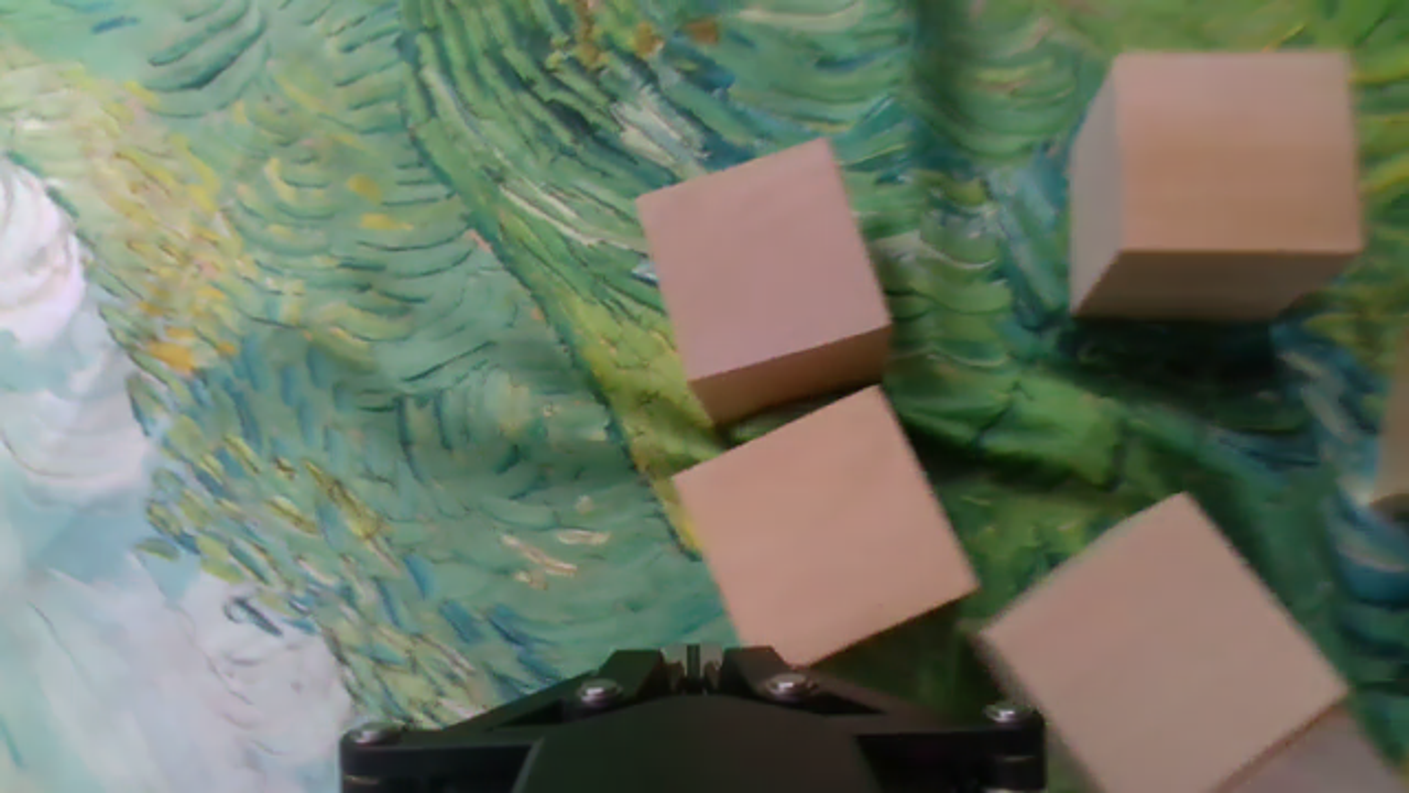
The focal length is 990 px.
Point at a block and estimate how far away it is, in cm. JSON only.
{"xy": [828, 542], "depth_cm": 25.8}
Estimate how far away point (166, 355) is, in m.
0.358
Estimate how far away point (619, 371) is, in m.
0.335
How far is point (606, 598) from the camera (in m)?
0.318
